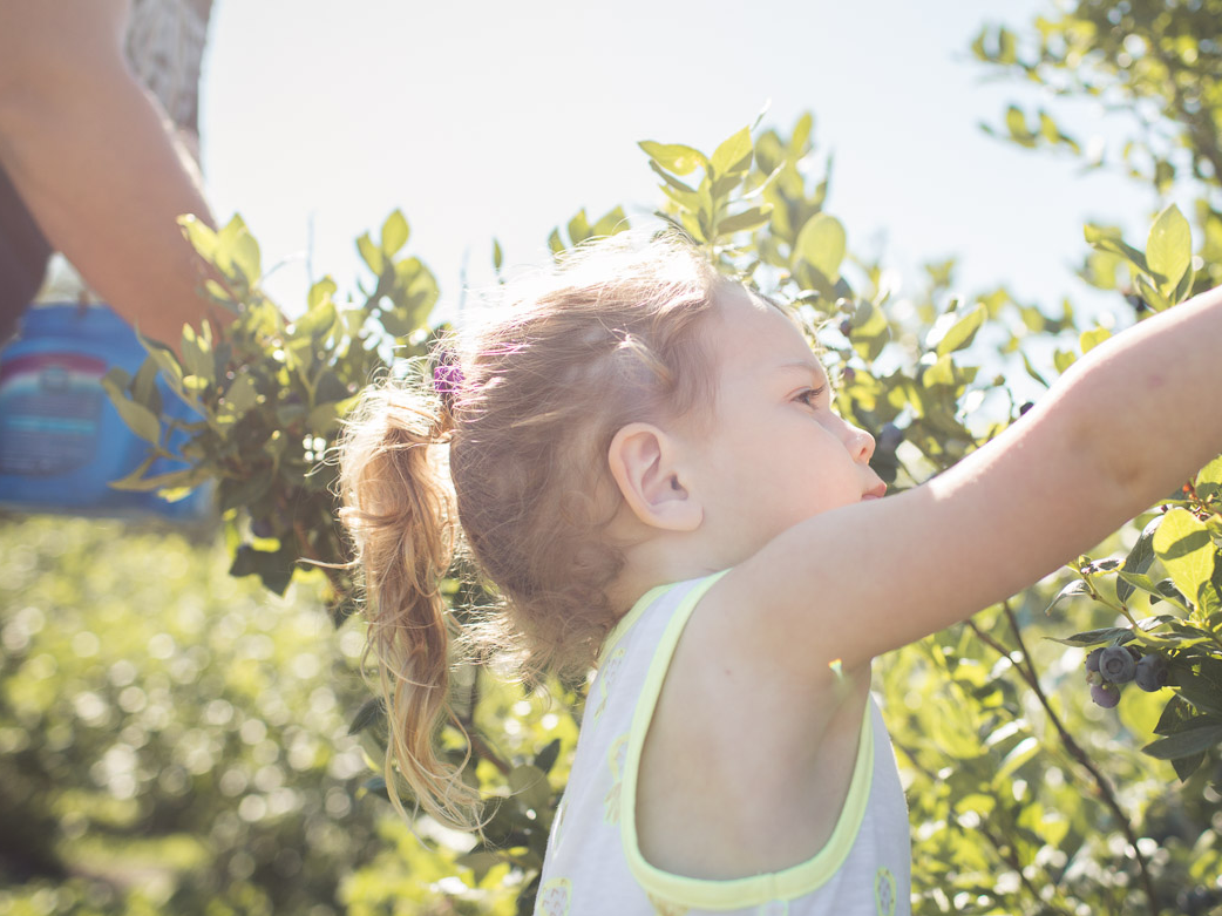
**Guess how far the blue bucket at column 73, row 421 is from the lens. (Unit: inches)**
Roughly 45.8 inches.

